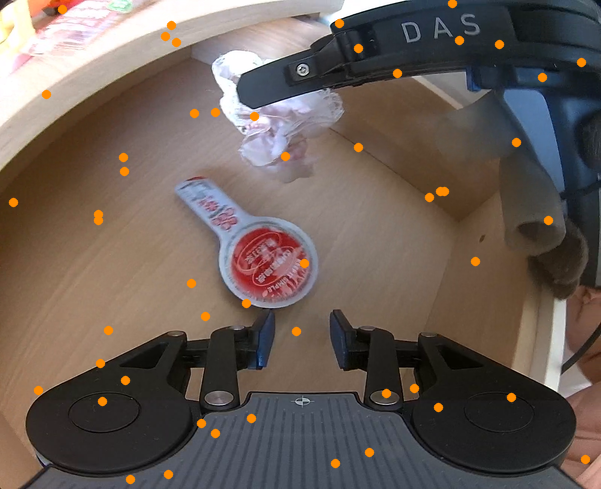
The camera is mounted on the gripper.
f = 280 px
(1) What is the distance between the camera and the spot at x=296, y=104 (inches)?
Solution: About 5.1 inches
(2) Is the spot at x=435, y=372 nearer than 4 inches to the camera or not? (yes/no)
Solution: Yes
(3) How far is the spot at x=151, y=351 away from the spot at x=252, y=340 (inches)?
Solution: About 1.5 inches
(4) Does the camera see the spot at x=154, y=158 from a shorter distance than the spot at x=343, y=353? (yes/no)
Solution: No
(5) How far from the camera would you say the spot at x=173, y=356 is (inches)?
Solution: About 3.1 inches
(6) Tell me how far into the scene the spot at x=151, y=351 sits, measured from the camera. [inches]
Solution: About 3.3 inches
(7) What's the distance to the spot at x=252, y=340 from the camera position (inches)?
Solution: About 4.0 inches
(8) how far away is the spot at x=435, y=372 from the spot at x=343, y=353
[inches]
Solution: About 1.6 inches
